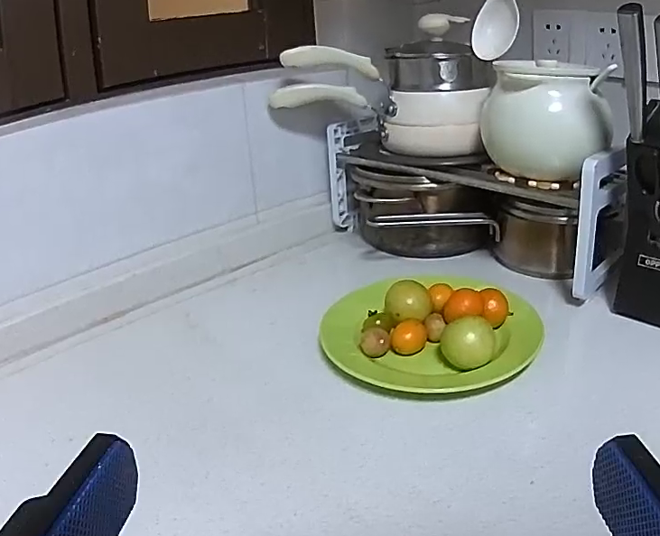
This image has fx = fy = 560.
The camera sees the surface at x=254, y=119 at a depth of 72 centimeters.
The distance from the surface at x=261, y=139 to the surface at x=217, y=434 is 43 centimeters.
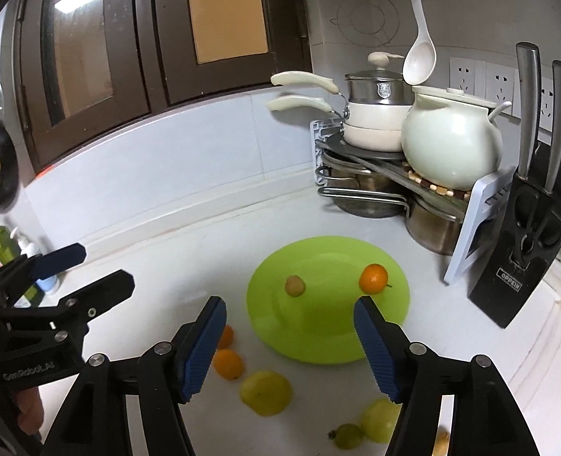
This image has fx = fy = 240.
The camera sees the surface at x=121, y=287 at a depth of 12 centimeters.
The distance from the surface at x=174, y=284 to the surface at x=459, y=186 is 46 centimeters.
